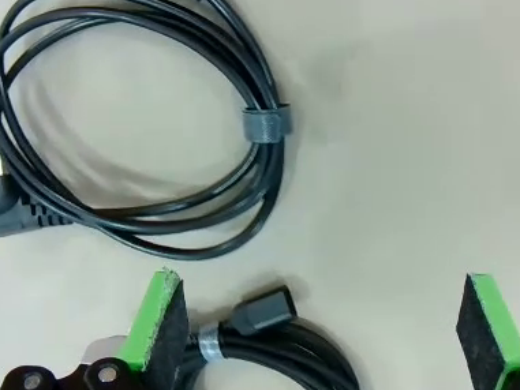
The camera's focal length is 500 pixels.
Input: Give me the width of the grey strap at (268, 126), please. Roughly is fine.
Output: About 14 mm
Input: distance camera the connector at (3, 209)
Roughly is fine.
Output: About 223 mm
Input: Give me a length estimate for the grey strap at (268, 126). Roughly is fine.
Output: About 20 mm
